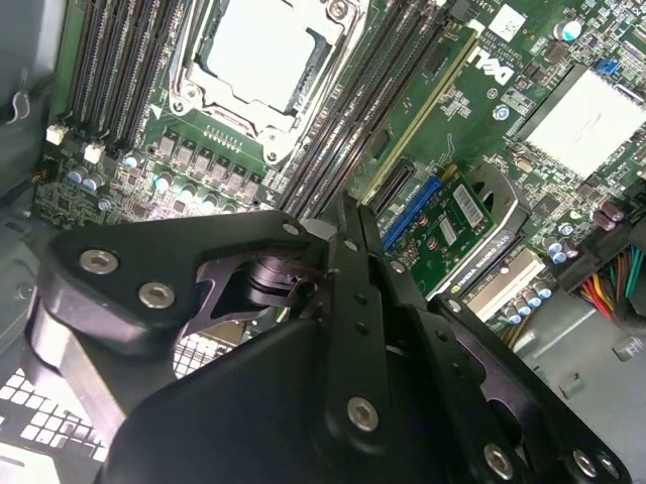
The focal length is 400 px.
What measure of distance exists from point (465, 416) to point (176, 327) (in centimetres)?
5.5

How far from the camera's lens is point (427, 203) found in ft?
0.729

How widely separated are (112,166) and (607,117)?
0.839ft

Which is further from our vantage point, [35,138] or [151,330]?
[35,138]

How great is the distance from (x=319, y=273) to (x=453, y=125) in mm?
137

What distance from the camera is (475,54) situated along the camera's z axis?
193 mm

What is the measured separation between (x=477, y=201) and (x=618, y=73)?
0.327ft

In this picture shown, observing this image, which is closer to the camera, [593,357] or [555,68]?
[555,68]

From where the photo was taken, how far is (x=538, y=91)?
0.659 ft

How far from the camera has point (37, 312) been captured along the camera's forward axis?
0.239 ft

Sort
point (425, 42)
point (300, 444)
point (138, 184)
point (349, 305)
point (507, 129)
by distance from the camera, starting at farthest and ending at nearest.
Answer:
point (138, 184), point (507, 129), point (425, 42), point (349, 305), point (300, 444)

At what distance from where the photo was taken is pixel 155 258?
3.17 inches

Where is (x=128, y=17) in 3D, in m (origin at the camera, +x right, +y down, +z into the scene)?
(-0.093, -0.106, 0.190)

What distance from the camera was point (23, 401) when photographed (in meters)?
0.180

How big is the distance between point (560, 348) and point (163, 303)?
0.259 m

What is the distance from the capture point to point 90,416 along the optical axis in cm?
6.9

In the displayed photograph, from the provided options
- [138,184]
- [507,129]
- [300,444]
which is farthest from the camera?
[138,184]

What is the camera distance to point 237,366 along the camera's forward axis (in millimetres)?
71

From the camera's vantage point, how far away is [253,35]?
0.611 feet

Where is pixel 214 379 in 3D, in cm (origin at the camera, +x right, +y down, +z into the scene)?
(-1.8, 2.4, 6.7)

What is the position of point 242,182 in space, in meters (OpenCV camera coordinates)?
(-0.046, -0.033, 0.235)

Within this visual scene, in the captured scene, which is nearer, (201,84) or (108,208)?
(201,84)

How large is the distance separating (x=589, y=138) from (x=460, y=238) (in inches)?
3.57
